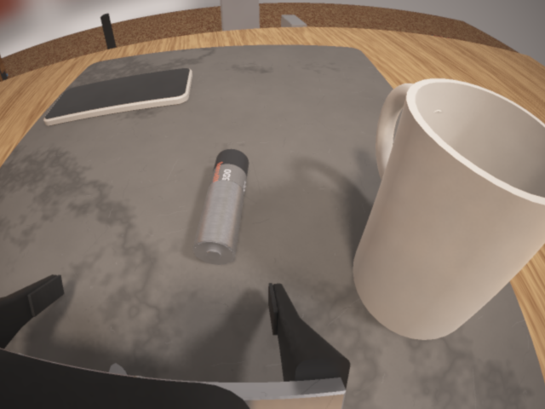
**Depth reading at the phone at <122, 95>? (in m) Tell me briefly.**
Maybe 0.274 meters.

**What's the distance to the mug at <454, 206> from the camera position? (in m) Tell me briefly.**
Depth: 0.080 meters.

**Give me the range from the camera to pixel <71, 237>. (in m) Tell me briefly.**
Its depth is about 0.165 meters.

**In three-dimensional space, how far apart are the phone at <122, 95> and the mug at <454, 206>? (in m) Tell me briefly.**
0.298 meters

